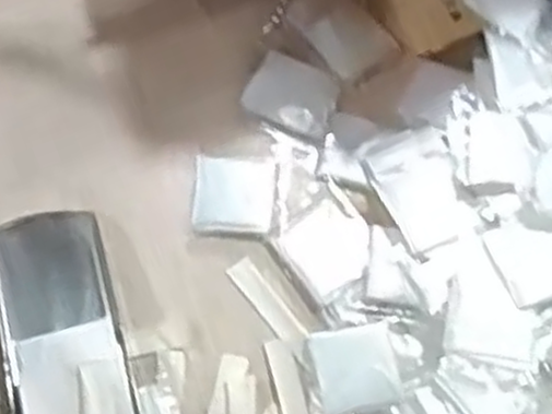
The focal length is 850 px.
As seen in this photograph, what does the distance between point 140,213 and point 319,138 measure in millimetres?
102

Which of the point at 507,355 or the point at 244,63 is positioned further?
the point at 244,63

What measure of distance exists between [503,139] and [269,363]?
6.23 inches

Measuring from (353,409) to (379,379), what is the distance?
0.061 feet

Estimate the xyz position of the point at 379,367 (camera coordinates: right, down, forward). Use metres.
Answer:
(0.049, 0.076, 0.408)

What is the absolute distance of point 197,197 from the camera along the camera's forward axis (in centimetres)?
42.8

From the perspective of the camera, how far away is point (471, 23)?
44.8 centimetres

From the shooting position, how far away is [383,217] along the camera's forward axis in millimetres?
444

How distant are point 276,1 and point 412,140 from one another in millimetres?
109

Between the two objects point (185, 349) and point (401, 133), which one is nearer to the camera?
point (185, 349)

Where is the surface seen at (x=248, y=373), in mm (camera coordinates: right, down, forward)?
(-13, 79, 407)

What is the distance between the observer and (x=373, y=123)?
453mm

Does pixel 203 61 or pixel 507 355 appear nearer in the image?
pixel 507 355

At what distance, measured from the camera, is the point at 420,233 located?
1.381 ft

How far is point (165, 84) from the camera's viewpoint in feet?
1.47

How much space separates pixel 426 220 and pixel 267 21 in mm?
139

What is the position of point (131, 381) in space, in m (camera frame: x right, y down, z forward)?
(-0.067, 0.081, 0.394)

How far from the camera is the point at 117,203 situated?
0.42 m

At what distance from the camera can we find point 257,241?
0.43 m

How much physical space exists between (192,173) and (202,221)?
26 mm

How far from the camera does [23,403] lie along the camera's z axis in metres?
0.37
